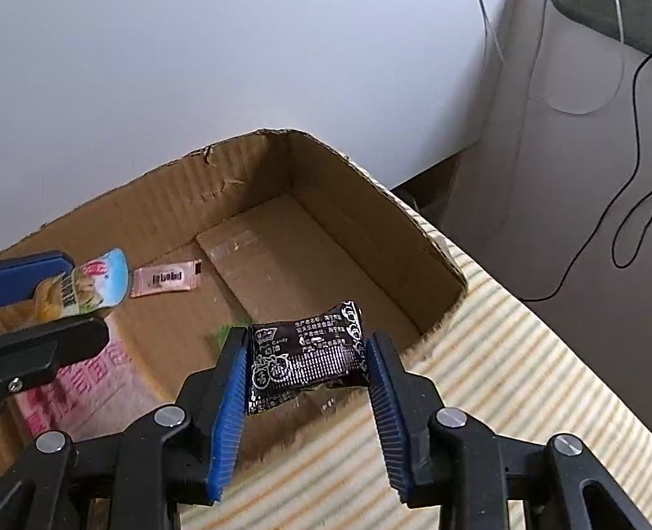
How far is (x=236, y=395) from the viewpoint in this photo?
96mm

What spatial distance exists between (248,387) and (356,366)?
0.107ft

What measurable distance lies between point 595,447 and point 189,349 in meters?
0.254

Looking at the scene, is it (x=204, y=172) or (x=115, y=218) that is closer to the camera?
(x=115, y=218)

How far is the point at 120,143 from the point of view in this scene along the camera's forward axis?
233mm

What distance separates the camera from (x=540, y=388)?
8.30 inches

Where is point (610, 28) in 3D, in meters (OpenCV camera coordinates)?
(0.331, -0.259, 0.307)

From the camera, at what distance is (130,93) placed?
215 mm

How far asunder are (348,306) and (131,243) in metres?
0.179

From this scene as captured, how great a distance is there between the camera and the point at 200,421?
0.258 feet

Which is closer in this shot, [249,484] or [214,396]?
[214,396]

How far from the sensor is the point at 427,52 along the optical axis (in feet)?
1.210

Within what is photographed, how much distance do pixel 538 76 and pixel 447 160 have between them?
223mm

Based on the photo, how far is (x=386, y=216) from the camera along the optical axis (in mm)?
219

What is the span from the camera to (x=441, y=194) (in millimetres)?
683

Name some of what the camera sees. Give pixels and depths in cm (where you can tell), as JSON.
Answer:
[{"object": "black candy packet", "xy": [306, 362], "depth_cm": 11.5}, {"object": "striped cloth", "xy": [529, 382], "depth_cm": 21.4}, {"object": "green sweet", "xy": [225, 333]}, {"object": "pink sachet", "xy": [165, 278], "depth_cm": 24.4}, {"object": "pouch", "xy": [82, 288], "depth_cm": 11.7}]

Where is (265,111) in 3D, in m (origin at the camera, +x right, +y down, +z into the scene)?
(-0.047, -0.122, 0.298)

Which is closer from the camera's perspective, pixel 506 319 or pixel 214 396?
pixel 214 396
